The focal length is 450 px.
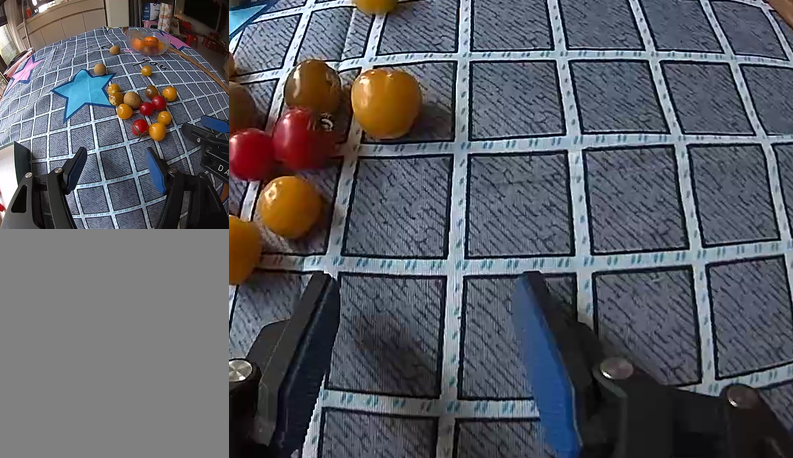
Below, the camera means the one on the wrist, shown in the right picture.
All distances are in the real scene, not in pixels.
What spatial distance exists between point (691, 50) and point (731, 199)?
69 mm

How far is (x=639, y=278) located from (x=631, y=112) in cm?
6.1

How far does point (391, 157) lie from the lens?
0.490ft

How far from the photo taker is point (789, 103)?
0.529ft

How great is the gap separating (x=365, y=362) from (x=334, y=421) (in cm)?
2.1

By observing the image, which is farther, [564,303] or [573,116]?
[573,116]

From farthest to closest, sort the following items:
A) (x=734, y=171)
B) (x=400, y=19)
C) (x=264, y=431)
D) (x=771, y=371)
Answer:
(x=400, y=19)
(x=734, y=171)
(x=771, y=371)
(x=264, y=431)

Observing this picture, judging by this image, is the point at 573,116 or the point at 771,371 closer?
the point at 771,371

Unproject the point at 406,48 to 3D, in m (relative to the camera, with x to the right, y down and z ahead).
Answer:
(-0.041, -0.074, 0.168)

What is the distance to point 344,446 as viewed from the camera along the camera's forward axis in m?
0.113

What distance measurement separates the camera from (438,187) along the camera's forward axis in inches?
5.72

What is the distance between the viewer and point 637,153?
5.89 inches

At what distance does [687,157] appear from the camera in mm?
150

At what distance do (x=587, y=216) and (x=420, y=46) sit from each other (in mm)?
97

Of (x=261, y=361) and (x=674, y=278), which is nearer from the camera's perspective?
(x=261, y=361)

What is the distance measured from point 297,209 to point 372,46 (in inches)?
3.27

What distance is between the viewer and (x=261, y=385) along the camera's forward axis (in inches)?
2.81

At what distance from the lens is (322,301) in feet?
0.335

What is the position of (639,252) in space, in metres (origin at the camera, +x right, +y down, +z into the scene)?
(0.041, 0.008, 0.138)

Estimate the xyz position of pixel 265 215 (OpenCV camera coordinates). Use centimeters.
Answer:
(-7.7, -0.3, 12.6)

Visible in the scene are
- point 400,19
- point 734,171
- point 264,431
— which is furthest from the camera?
point 400,19

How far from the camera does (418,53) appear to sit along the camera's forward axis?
6.56 inches

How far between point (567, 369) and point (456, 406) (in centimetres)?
4.9
